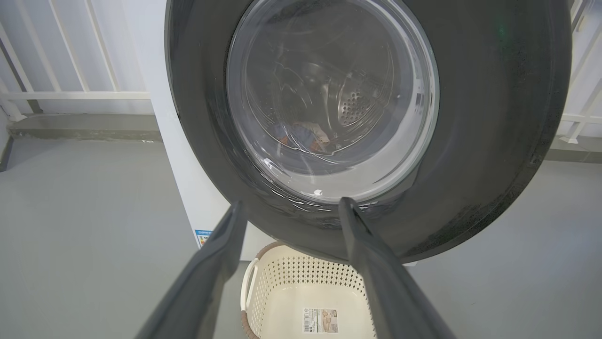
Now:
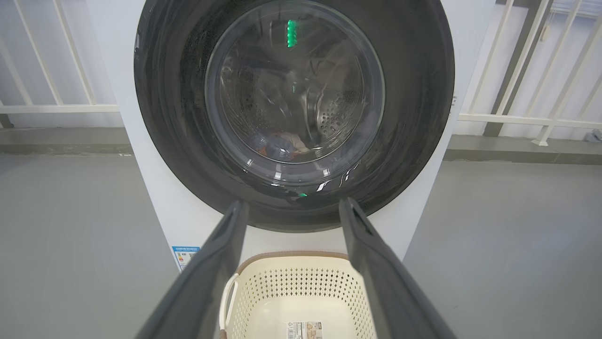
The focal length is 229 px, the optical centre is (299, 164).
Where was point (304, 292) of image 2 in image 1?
[320, 280]
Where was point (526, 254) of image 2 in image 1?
[549, 254]
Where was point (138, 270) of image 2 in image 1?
[162, 252]
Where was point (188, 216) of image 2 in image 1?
[211, 201]
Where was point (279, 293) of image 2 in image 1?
[296, 279]
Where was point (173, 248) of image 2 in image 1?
[196, 232]
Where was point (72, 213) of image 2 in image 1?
[99, 195]
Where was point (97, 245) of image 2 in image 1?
[123, 226]
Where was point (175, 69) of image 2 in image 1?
[203, 56]
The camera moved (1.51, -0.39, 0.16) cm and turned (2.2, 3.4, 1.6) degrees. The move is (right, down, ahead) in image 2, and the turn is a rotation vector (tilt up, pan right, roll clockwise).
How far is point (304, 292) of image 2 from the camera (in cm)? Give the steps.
Match in image 1: (320, 280)
Lens distortion: small
Without the rotation = (320, 280) rotated by (-2.2, -3.4, -1.6) degrees = (310, 290)
Shift in x = 310 - 304 = 6 px, too small to triangulate
Depth ≈ 53.8 cm
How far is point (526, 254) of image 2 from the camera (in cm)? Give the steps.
Match in image 1: (549, 254)
Lens distortion: too large to triangulate
Depth ≈ 67.0 cm
